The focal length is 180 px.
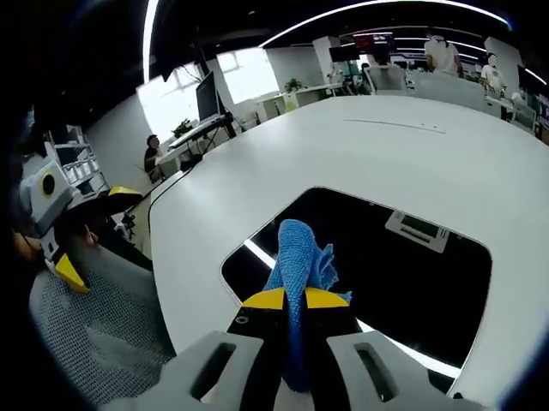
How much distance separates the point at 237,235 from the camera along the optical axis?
0.209 meters

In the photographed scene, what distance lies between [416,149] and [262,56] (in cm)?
597.1

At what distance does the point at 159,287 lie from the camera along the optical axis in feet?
0.575

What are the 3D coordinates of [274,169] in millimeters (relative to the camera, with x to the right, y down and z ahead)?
(-19, -70, 321)

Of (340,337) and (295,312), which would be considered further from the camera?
(295,312)

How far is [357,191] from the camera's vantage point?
0.203 metres

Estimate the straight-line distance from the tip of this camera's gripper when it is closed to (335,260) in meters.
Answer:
0.035

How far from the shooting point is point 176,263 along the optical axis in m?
0.202

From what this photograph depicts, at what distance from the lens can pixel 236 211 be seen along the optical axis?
0.815 feet

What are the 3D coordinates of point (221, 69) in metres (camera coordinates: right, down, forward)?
(-1.744, -3.843, 3.706)

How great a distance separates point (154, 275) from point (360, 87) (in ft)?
13.720

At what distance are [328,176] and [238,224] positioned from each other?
139mm

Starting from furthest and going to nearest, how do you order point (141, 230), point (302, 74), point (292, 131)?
1. point (302, 74)
2. point (141, 230)
3. point (292, 131)

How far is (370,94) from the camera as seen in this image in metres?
2.822

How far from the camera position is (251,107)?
446.1cm

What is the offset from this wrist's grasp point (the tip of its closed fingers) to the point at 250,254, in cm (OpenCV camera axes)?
(-4.5, -0.9, 4.5)

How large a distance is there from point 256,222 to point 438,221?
0.204m

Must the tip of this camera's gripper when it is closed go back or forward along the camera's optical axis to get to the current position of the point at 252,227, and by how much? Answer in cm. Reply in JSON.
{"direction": "forward", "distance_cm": 8.4}

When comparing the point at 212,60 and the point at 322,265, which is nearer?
the point at 322,265

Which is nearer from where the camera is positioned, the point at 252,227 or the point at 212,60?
the point at 252,227

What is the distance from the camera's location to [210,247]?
0.679ft

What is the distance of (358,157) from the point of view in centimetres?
26.6

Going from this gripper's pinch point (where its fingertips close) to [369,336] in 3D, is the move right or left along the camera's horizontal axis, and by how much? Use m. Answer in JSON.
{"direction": "right", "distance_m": 0.021}

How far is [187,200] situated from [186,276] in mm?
213

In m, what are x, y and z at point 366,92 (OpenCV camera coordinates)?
(1.694, -2.400, 2.894)

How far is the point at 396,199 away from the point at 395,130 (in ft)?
0.848

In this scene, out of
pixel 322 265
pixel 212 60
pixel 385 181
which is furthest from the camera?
pixel 212 60
